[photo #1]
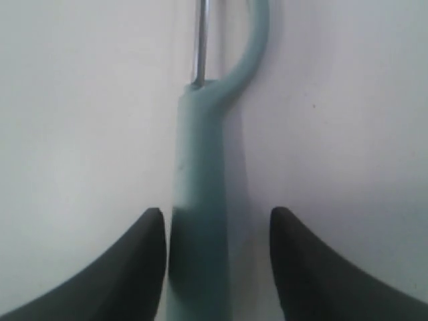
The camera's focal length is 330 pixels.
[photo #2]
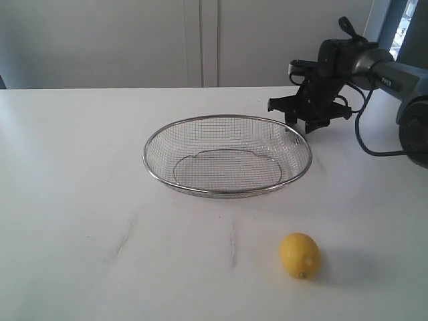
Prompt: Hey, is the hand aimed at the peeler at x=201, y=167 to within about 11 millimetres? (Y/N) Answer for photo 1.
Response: N.

